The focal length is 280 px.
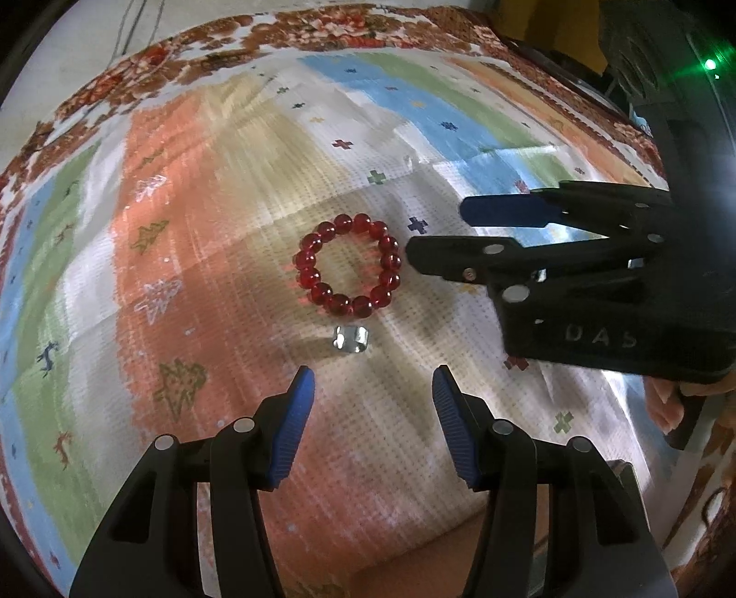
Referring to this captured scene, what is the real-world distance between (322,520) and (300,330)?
4.28 inches

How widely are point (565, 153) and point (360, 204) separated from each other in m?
0.38

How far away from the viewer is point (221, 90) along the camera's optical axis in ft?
0.95

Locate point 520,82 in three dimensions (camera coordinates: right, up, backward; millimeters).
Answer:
(397, 596, -506)

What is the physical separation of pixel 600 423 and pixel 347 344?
18.8 cm

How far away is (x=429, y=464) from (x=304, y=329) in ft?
0.34

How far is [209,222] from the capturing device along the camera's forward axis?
0.608 feet

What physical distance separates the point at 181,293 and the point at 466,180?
9.92 inches

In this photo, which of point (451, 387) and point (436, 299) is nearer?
point (451, 387)

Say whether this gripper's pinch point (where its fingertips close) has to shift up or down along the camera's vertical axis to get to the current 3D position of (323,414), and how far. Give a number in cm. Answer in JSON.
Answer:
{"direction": "down", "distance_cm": 2.4}

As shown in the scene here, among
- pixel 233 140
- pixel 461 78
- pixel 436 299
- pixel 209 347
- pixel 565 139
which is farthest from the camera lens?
pixel 461 78

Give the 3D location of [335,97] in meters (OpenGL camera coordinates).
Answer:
(-0.048, 0.257, -0.282)

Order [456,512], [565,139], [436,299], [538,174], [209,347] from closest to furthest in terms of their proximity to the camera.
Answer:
[456,512], [209,347], [436,299], [538,174], [565,139]

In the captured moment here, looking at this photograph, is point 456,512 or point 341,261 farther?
point 341,261

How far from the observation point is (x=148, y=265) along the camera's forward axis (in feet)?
0.54

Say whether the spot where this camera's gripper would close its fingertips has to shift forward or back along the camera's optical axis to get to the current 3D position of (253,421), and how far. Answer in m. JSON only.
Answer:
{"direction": "back", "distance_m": 0.053}

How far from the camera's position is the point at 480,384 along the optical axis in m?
0.16

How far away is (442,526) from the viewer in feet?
0.39

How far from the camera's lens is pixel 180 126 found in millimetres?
245

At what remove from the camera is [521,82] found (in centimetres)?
51.2

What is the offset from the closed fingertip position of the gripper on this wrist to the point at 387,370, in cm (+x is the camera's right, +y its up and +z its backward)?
(0.8, -0.3, -2.6)

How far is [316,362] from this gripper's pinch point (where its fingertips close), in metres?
0.04

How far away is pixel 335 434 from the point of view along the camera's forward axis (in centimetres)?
13.7

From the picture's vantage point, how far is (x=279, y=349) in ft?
0.50

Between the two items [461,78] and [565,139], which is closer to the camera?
[565,139]

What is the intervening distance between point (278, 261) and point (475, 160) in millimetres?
220

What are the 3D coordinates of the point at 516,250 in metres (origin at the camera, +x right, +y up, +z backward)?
(0.046, 0.017, -0.082)
